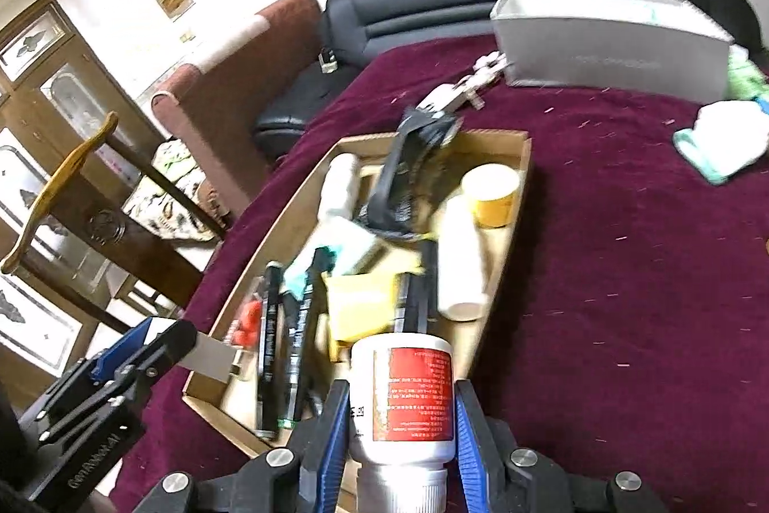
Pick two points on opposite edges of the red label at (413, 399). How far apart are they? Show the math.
Real span ≈ 2.7 cm
Endpoints: (413, 348), (413, 441)
Span in the image = 441 - 348 = 93 px
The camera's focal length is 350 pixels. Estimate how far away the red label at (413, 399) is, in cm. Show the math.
Distance from the camera = focal length · real span / span in the image = 350 · 2.7 / 93 = 10.2 cm
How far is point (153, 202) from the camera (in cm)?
163.7
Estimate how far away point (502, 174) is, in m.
0.242
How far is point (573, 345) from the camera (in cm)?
19.8
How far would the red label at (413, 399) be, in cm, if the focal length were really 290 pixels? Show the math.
Distance from the camera = focal length · real span / span in the image = 290 · 2.7 / 93 = 8.4 cm
